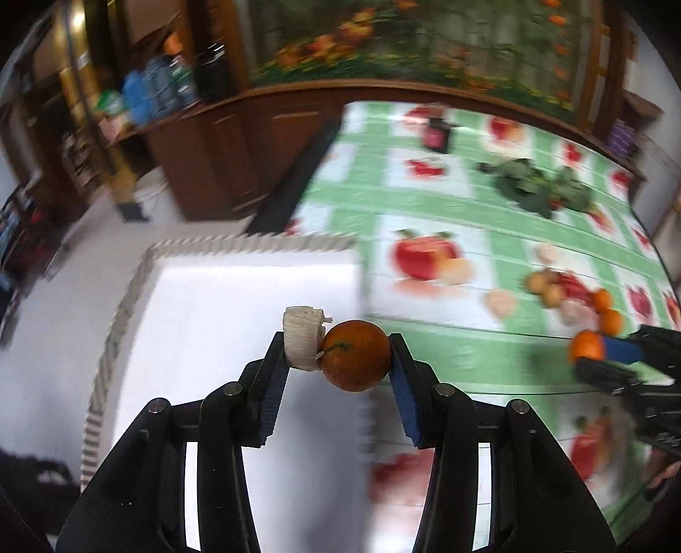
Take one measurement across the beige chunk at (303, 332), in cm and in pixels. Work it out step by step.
True size ~ 2.7 cm
Opposite edges: (294, 367), (310, 307)
Apparent size = sqrt((310 - 294)**2 + (367 - 307)**2) = 62 px
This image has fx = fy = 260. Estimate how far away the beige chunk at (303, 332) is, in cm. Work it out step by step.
Distance from the camera = focal length * true size / apparent size = 260 * 2.7 / 62 = 11.3 cm
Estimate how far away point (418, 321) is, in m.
0.22
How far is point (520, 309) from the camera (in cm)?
21.3
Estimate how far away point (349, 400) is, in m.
0.17
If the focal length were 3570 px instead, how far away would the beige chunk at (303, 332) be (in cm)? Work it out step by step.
Distance from the camera = focal length * true size / apparent size = 3570 * 2.7 / 62 = 155.5 cm
